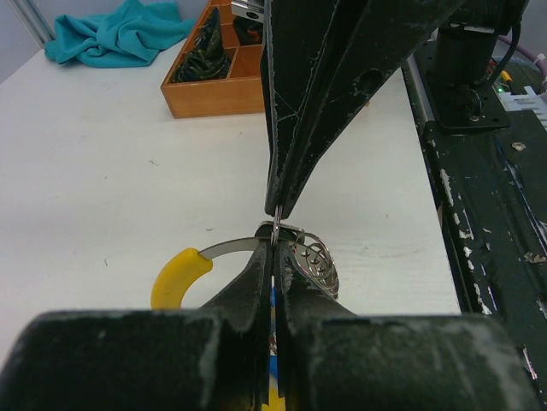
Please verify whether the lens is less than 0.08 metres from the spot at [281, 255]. No.
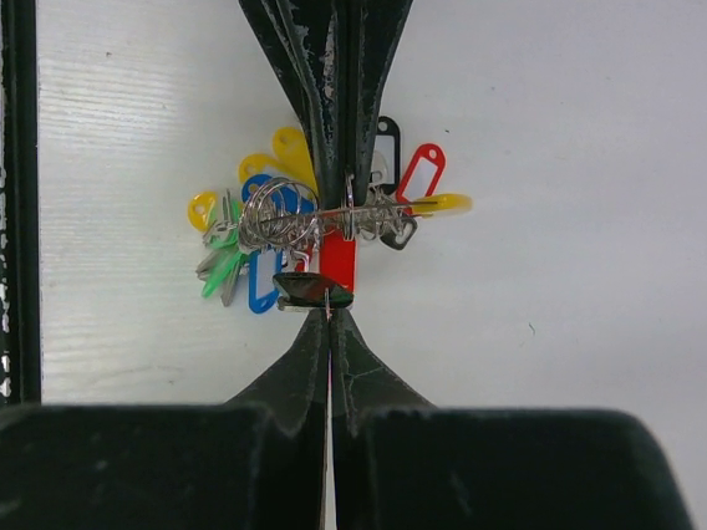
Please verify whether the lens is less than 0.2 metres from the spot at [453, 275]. No.
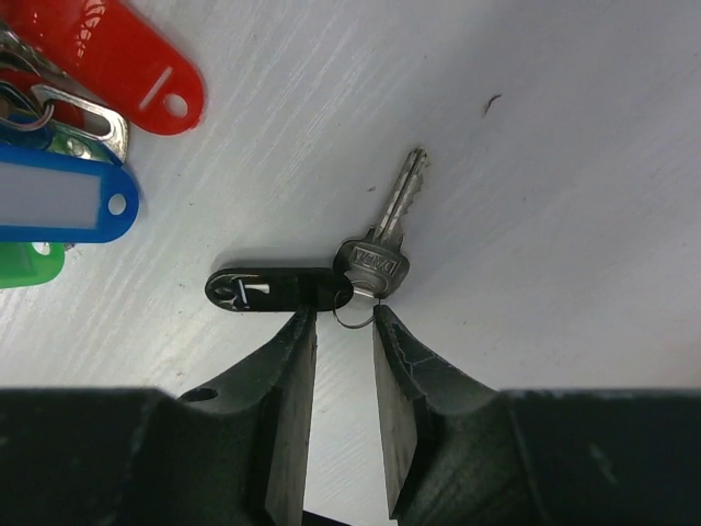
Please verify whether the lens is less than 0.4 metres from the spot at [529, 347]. Yes.
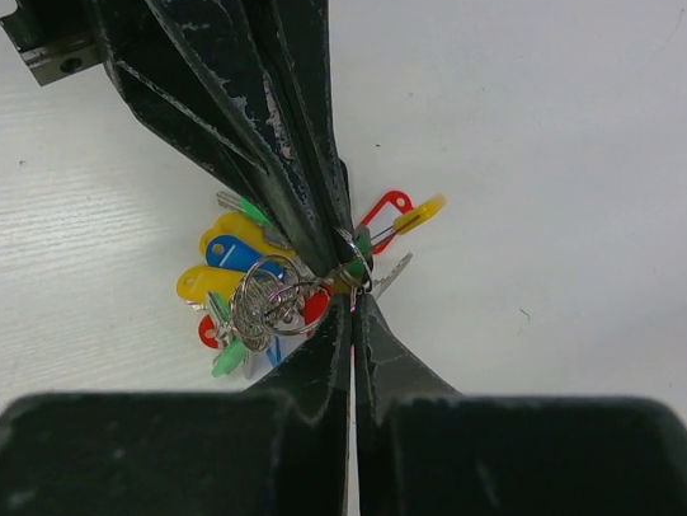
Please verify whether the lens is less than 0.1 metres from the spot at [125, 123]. No.
